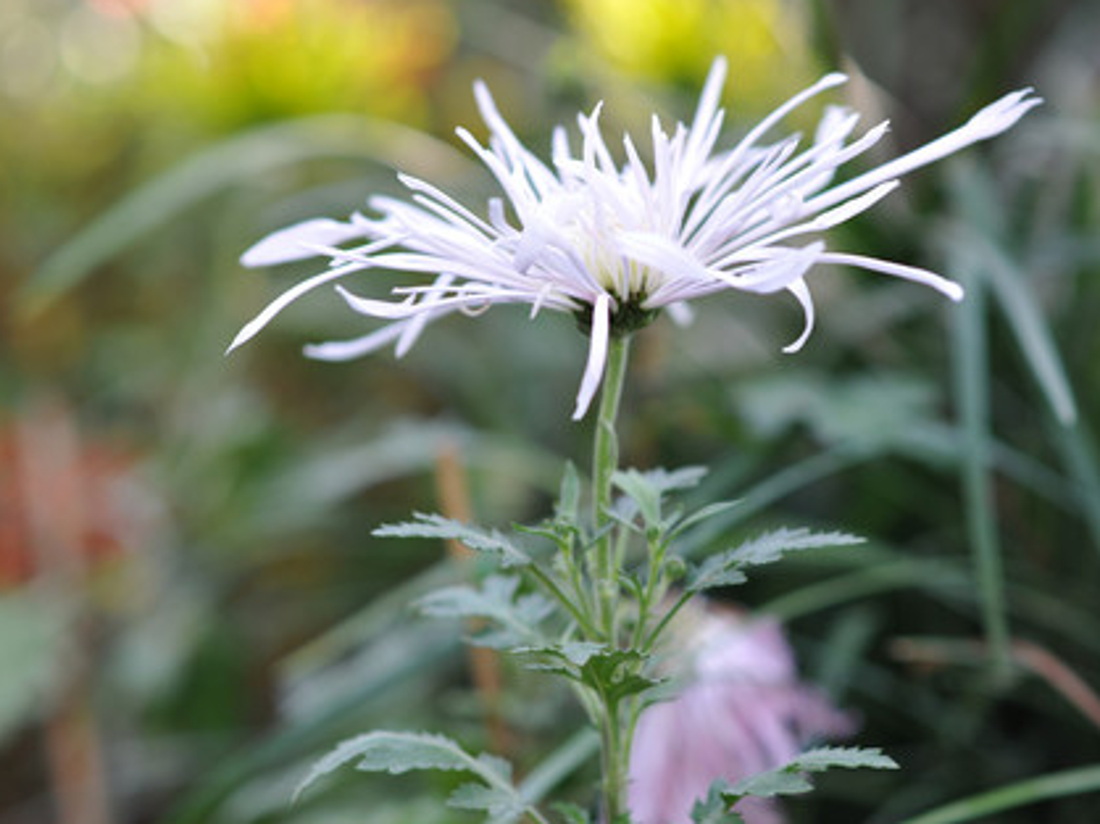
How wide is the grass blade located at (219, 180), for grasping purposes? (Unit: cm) About 1.0cm
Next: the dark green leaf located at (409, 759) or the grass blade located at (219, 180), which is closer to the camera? The dark green leaf
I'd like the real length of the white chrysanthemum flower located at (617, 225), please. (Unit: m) About 0.108m
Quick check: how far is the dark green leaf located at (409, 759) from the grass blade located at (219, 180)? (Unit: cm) About 28.6cm
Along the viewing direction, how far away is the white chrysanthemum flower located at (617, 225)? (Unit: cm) About 28.1cm
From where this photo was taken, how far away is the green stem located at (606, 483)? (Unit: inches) About 10.9in
